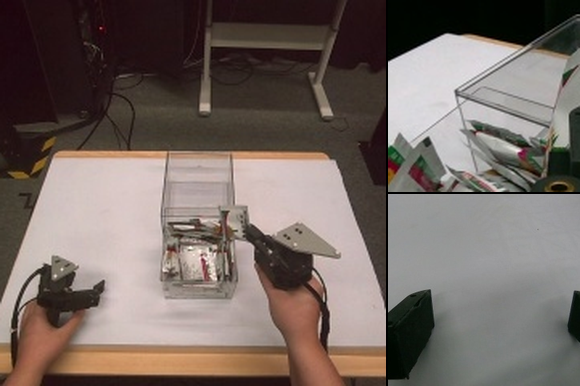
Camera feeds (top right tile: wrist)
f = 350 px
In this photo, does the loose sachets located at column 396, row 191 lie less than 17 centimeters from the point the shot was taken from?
No.
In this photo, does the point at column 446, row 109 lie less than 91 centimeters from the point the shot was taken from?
Yes.
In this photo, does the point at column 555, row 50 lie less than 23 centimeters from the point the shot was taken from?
No.
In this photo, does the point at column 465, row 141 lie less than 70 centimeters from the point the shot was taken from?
Yes.
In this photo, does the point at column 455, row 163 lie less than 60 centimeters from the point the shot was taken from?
Yes.
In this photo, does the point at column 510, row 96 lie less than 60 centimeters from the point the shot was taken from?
Yes.
